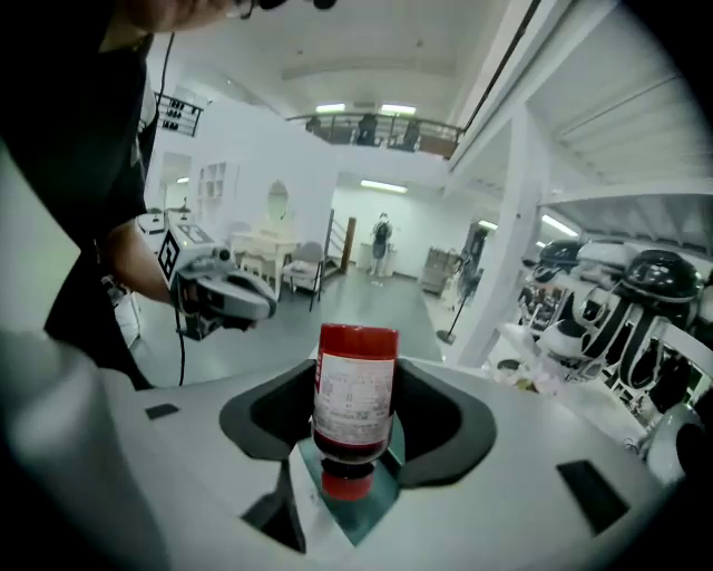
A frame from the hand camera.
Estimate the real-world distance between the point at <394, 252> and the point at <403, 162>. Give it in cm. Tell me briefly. The Euclidean distance from the point at <394, 252> to the point at <403, 162> measures 216.6 centimeters.
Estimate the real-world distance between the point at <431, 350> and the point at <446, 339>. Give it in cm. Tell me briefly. The Euclidean distance from the point at <431, 350> to the point at <446, 339> measures 79.1 centimeters.
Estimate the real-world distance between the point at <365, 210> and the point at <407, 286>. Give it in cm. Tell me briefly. The Euclidean distance from the point at <365, 210> to the point at <407, 286> measures 232.7 centimeters.
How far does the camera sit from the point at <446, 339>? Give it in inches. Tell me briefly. The camera is separated from the point at <446, 339> by 95.6 inches.
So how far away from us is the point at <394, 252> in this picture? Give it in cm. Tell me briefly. Relative to the camera, the point at <394, 252> sits at a depth of 434.2 centimeters.
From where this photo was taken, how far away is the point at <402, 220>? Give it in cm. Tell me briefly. Along the camera's viewing axis, the point at <402, 220> is 434.7 centimeters out.
